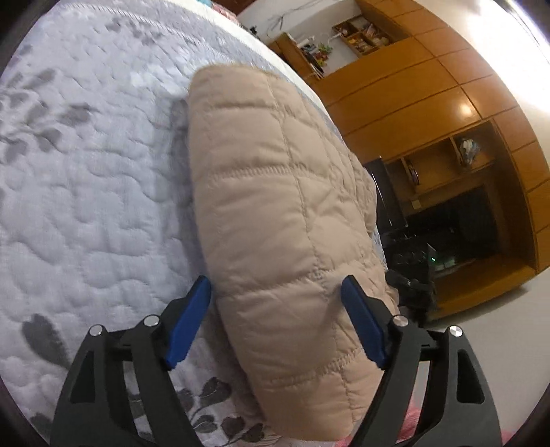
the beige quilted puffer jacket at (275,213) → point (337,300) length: 6.9 cm.
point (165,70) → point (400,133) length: 175.1 cm.
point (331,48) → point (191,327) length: 325.0 cm.
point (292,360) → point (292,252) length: 7.1 cm.
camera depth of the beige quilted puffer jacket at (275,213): 13.0 cm.
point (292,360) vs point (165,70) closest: Point (292,360).
